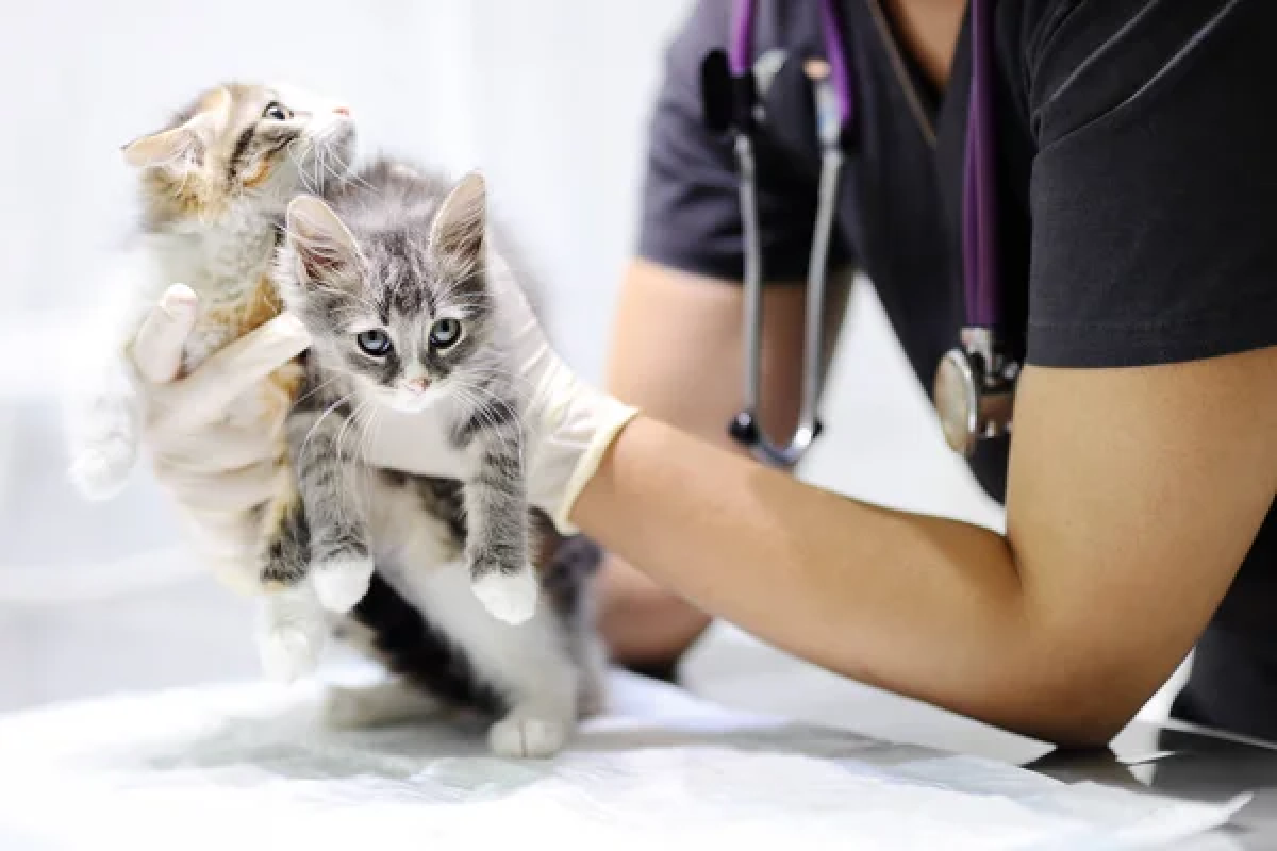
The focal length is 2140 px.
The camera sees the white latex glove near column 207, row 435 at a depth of eighty-four centimetres.
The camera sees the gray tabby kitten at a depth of eighty-six centimetres.
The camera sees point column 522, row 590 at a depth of eighty-two centimetres.
